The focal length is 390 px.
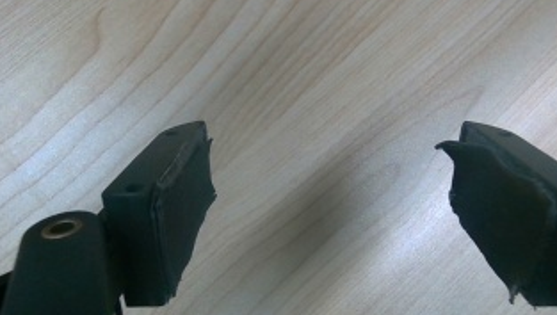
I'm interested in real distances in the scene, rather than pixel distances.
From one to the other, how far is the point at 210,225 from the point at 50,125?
77mm

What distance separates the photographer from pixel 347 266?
15.1 cm

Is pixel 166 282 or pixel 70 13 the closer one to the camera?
pixel 166 282

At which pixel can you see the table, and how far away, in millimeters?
[330,79], 161 millimeters

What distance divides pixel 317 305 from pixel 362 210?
0.04 m

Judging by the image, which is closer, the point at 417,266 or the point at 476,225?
the point at 476,225

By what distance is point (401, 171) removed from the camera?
155 millimetres

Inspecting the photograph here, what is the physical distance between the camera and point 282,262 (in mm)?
152

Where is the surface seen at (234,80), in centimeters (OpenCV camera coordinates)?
(-1.8, -3.2, 16.2)

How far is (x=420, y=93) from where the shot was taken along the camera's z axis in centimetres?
15.9

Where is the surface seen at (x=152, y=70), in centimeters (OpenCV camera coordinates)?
(-5.2, -3.6, 16.4)

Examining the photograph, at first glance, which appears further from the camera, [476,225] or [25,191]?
[25,191]

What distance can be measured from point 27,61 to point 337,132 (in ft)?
0.43

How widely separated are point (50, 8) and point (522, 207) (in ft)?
0.62

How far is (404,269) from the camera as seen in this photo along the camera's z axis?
150 mm

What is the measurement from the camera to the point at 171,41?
16.5cm

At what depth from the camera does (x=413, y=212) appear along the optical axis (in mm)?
153

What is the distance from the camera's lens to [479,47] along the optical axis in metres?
0.16
